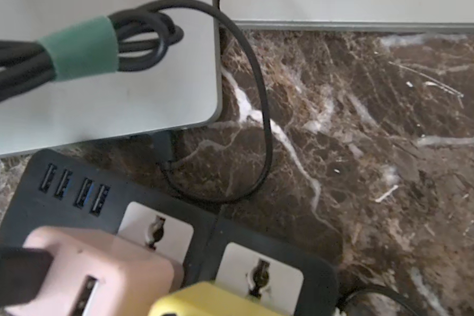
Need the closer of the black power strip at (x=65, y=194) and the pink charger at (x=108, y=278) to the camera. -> the pink charger
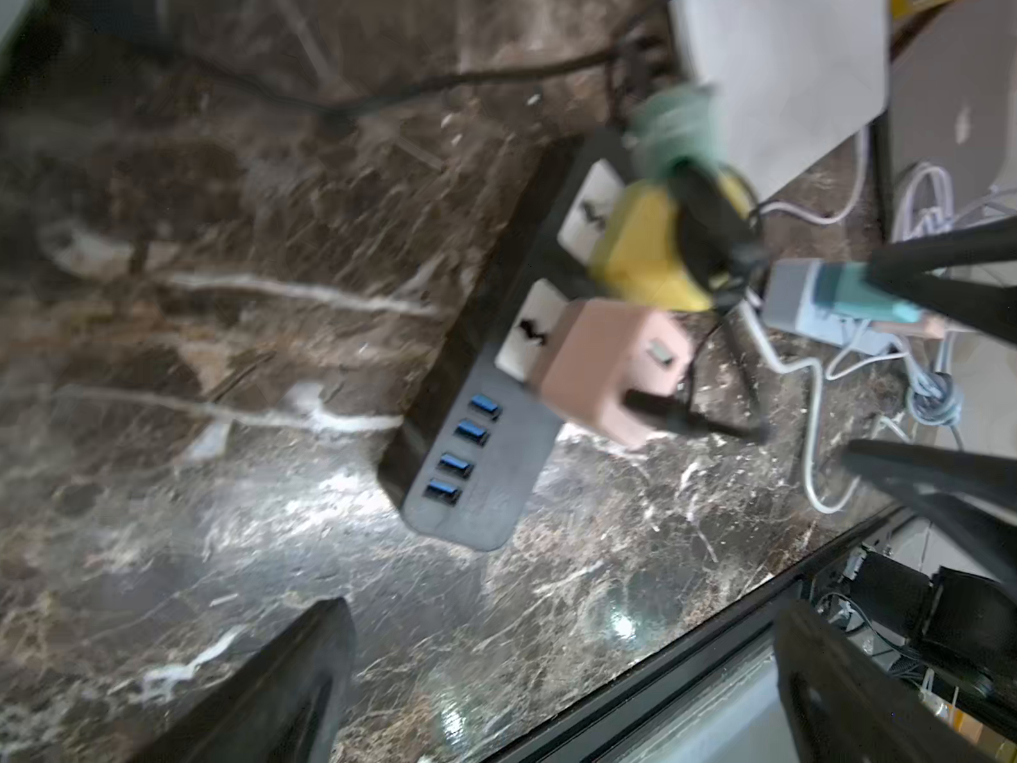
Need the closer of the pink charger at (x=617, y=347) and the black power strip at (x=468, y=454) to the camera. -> the pink charger
